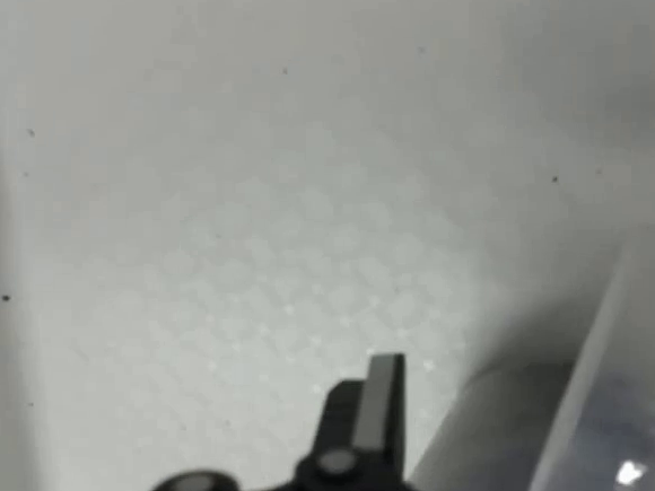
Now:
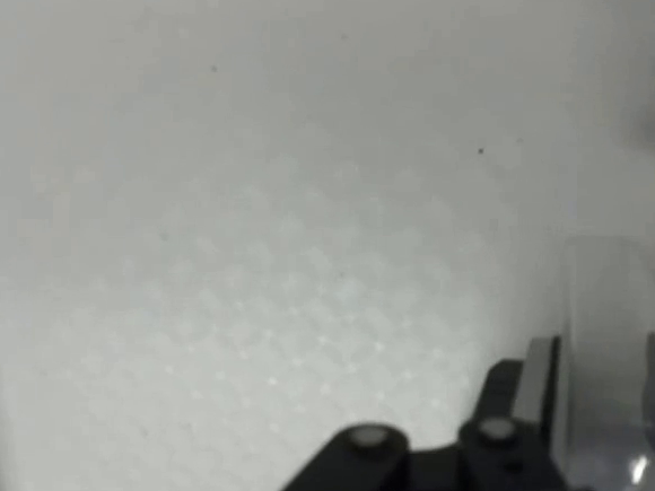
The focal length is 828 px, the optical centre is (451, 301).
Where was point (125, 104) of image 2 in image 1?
[188, 96]
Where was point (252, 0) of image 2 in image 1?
[327, 1]
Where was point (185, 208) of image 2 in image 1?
[241, 206]
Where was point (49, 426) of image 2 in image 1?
[86, 408]
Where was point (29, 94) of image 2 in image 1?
[91, 78]
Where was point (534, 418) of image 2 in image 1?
on the gripper
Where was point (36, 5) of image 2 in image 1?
out of view
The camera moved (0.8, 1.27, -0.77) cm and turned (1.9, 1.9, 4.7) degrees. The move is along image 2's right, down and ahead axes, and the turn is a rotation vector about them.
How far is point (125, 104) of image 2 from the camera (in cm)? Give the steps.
Same point in image 1: (188, 96)
Lens distortion: small
Corrected for the turn = (188, 96) rotated by (-1.9, -1.9, -4.7) degrees = (145, 146)
Parallax in y = 146 - 104 = 42 px
Pixels from centre = 146 - 301 = -155 px
Depth = (focal length * move down - pixels from centre * move ahead) / parallax = (828 * 1.27 - (-155) * (-0.77)) / 42 = (1051.56 - 119.35) / 42 = 932.21 / 42 = 22.2 cm
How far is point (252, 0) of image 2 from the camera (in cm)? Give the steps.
Same point in image 1: (327, 1)
Lens distortion: small
Corrected for the turn = (327, 1) rotated by (-1.9, -1.9, -4.7) degrees = (277, 42)
Parallax in y = 42 - 0 = 42 px
Pixels from centre = 42 - 301 = -259 px
Depth = (focal length * move down - pixels from centre * move ahead) / parallax = (828 * 1.27 - (-259) * (-0.77)) / 42 = (1051.56 - 199.43) / 42 = 852.13 / 42 = 20.3 cm
